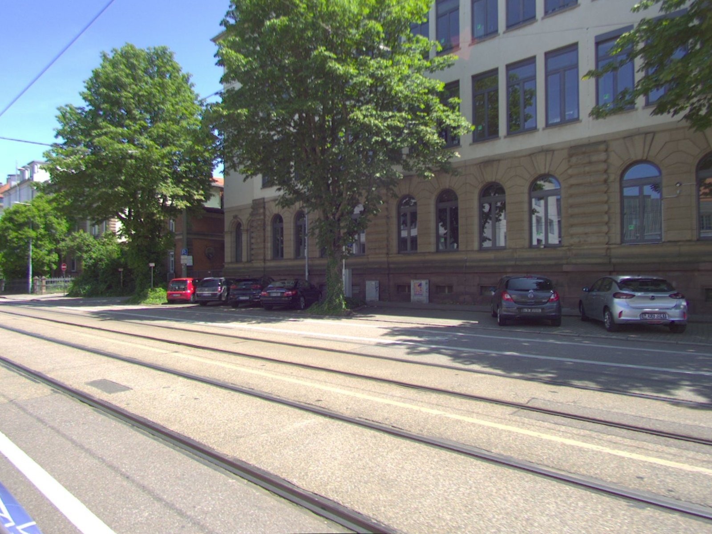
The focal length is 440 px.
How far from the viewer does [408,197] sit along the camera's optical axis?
73.7ft

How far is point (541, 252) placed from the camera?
18.4 meters

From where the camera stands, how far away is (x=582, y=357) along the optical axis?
8.80 metres

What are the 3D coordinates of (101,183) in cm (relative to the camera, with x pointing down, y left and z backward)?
(-440, 1381, -2364)

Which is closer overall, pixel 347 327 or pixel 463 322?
pixel 347 327

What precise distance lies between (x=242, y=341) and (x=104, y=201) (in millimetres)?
17428

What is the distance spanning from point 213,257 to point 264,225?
478 inches

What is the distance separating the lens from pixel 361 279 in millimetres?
24153

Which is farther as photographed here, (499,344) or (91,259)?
(91,259)

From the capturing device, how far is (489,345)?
1064cm

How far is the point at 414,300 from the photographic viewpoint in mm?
21404

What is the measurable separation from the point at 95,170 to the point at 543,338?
2835cm

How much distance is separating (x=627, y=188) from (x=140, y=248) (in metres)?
25.7

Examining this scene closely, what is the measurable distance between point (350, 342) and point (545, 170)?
12.2 meters

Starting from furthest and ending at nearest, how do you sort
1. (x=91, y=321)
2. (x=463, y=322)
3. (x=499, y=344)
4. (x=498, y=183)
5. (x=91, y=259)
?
(x=91, y=259)
(x=498, y=183)
(x=91, y=321)
(x=463, y=322)
(x=499, y=344)

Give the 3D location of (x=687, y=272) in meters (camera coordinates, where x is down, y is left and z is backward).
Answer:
(0.18, -11.07, -15.21)

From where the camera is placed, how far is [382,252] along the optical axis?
2321 cm

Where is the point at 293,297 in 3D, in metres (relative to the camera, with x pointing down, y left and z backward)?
(1.27, 2.68, -19.12)

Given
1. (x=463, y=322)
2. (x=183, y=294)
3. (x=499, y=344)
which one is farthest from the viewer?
(x=183, y=294)

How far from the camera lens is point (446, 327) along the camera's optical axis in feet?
46.6

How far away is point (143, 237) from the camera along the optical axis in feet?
88.4

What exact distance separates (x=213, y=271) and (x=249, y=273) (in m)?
9.46

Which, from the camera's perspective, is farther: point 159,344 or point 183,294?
point 183,294
